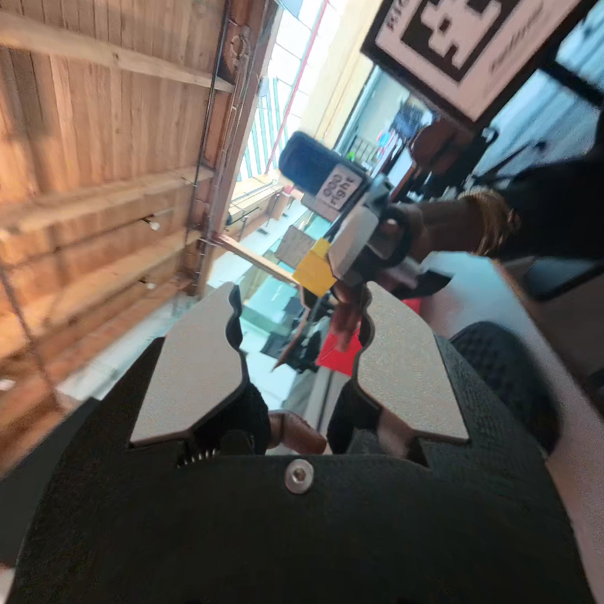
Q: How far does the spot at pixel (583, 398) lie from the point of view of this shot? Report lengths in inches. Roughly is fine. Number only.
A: 8
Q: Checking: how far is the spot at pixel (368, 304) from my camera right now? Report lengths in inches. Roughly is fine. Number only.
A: 4
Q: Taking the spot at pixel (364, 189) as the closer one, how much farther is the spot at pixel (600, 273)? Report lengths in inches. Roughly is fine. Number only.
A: 4
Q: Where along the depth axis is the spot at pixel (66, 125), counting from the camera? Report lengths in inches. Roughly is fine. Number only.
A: 89
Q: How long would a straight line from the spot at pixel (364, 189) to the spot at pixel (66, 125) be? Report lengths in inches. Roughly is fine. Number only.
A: 130
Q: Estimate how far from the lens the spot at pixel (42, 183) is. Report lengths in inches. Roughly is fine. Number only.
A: 91
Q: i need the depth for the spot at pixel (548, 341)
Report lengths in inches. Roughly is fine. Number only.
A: 10
